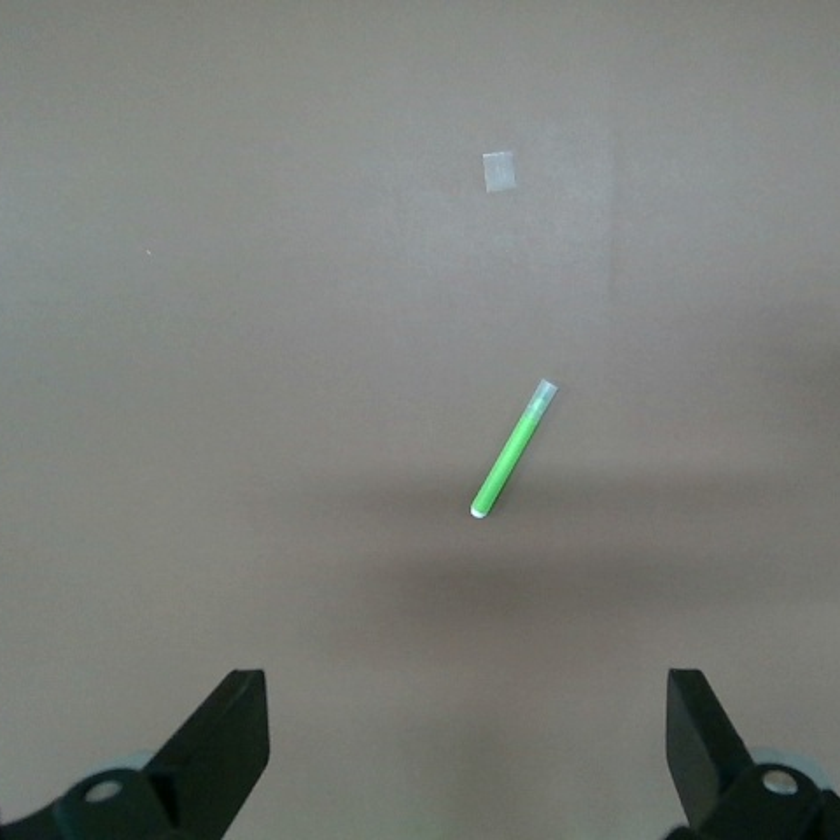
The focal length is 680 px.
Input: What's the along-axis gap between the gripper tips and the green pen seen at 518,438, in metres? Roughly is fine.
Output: 0.42 metres
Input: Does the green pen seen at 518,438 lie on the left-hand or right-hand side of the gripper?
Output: right
